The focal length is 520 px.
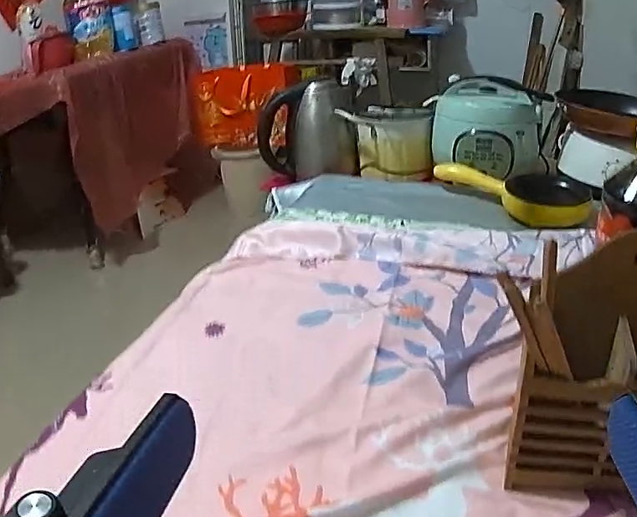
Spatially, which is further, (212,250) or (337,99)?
(212,250)

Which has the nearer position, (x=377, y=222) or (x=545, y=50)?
(x=377, y=222)

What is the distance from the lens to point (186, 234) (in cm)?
212.3

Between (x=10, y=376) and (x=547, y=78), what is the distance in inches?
98.61

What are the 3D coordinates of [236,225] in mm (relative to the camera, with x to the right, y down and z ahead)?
(-349, -138, 2163)

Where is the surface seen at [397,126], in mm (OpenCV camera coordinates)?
(152, -262, 990)

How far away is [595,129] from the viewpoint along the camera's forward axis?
0.831 m

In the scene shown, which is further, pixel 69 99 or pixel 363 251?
pixel 69 99

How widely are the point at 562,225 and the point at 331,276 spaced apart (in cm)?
37.4

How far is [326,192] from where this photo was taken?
37.06 inches

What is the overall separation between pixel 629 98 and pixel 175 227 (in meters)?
1.807

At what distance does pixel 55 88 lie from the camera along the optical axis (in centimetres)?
141.2

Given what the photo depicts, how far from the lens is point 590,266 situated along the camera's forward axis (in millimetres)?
316

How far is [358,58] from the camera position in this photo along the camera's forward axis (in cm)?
202.2

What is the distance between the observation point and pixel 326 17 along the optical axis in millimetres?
2092

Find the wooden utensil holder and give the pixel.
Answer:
(619,386)

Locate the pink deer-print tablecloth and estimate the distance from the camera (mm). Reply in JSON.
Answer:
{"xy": [318, 353], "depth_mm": 526}

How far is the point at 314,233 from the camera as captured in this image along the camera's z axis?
2.450 ft

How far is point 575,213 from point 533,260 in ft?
0.531
